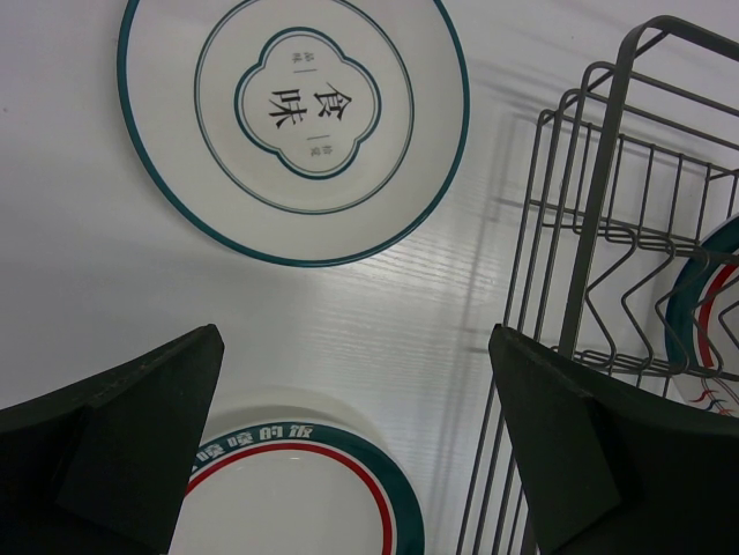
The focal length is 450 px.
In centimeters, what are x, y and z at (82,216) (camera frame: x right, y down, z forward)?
(-16.0, -3.4, 24.6)

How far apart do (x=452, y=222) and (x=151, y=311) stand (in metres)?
0.198

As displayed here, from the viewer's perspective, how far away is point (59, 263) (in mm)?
244

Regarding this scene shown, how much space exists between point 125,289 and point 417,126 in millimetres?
202

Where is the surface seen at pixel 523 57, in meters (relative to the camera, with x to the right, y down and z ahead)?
(0.106, -0.155, 0.316)

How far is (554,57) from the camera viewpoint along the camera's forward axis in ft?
1.061

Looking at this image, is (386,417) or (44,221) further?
(386,417)

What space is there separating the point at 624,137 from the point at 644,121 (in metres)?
0.028

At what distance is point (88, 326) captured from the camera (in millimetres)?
251

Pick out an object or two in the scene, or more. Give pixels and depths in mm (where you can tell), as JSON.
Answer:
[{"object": "dish rack", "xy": [624, 149]}, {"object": "loose green-rimmed plate", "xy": [295, 498], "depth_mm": 292}, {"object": "black-ringed plate", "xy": [295, 116], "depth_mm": 272}]

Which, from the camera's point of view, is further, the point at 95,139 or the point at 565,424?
the point at 95,139

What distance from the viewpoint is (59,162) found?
0.240m

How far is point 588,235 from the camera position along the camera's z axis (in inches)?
8.68

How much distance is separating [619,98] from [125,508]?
0.247 meters

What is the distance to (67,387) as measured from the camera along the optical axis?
9.2cm

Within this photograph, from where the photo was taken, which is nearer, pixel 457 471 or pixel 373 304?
pixel 373 304

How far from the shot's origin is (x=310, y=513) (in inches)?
11.65

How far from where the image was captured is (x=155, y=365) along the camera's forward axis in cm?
10.4
